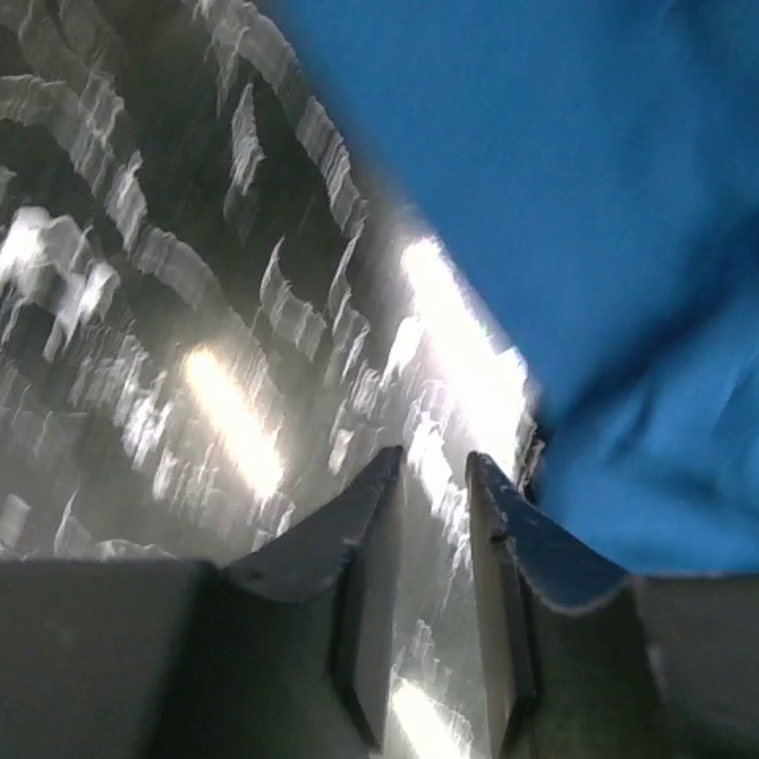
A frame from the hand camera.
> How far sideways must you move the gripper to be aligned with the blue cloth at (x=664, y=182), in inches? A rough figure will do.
It comes to 4 inches to the right.
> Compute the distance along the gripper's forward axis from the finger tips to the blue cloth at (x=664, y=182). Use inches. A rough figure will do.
About 6 inches, forward only.
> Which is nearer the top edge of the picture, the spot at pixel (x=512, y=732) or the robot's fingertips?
The robot's fingertips are nearer the top of the picture than the spot at pixel (x=512, y=732).
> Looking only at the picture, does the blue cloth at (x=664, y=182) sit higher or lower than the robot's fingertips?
In the picture, the blue cloth at (x=664, y=182) appears higher than the robot's fingertips.
